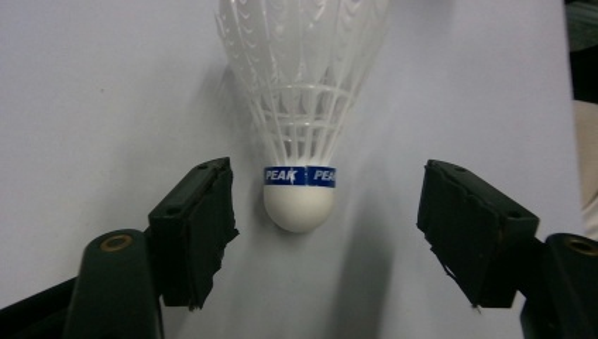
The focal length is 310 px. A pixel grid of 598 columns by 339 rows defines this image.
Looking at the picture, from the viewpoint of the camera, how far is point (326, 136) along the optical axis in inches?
4.06

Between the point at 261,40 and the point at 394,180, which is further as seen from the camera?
the point at 394,180

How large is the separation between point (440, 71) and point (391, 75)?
0.085ft

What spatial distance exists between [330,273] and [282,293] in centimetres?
1.9

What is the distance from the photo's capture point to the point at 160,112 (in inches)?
5.25

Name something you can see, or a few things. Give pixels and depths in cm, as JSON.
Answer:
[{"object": "shuttlecock", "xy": [303, 106], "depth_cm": 10.0}]

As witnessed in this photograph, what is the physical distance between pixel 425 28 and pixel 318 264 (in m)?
0.131

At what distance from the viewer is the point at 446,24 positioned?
0.527 feet

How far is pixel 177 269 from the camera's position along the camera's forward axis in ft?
0.215

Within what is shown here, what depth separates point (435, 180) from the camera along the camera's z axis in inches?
3.52

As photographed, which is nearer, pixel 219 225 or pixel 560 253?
pixel 560 253

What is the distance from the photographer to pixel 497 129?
14.2cm

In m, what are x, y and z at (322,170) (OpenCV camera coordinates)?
(0.008, 0.000, 0.102)

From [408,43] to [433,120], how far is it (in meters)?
0.044

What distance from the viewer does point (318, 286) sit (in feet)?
0.376

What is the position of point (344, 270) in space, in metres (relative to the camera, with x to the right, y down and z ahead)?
(0.017, 0.039, 0.117)

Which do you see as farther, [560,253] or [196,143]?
[196,143]

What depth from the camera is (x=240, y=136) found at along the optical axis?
0.132 metres
